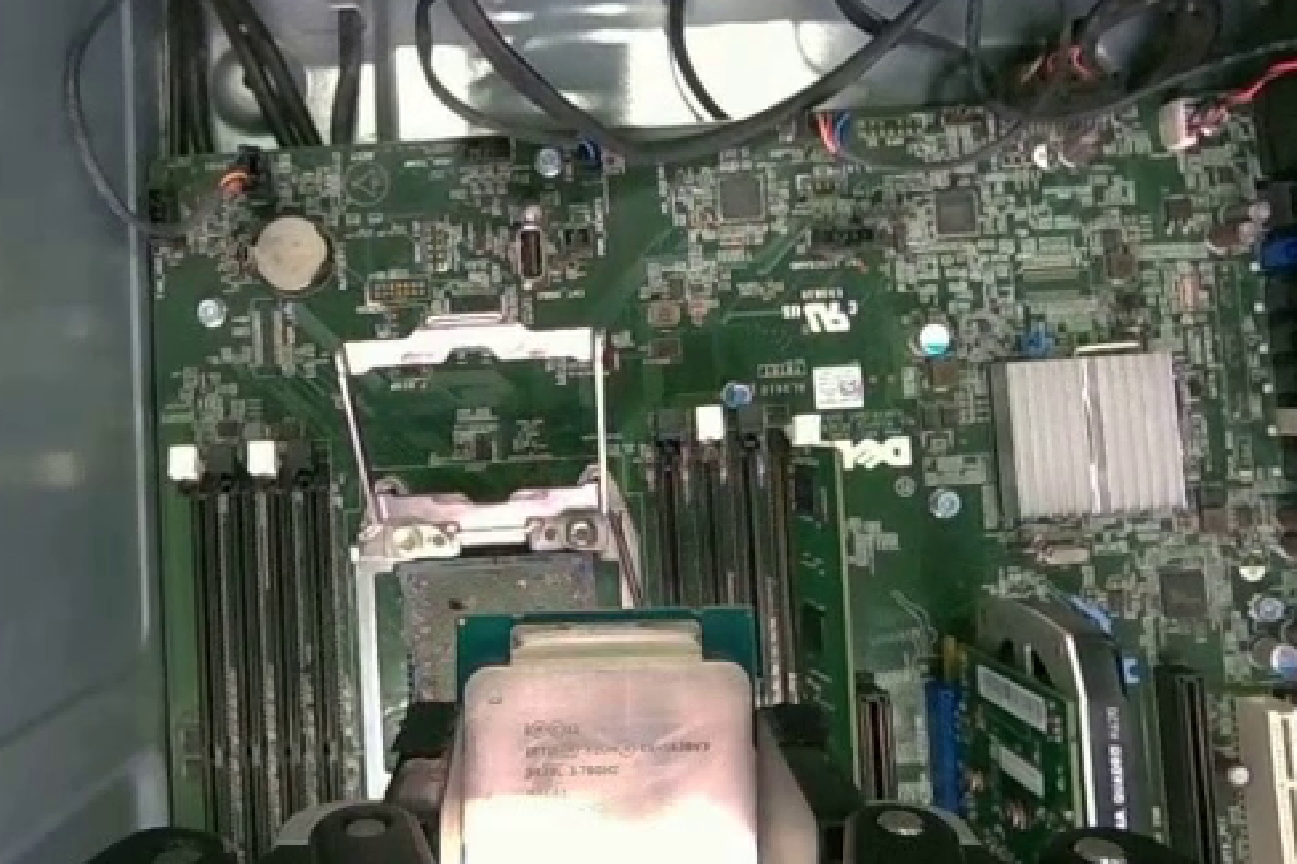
Q1. For a robot that picked up the silver heatsink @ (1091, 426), which way would it carry it to reach the circuit board @ (811, 307), left or right in the frame?
A1. left

Q2. Quick one: the silver heatsink wider than 0.066 metres?
A2. nope

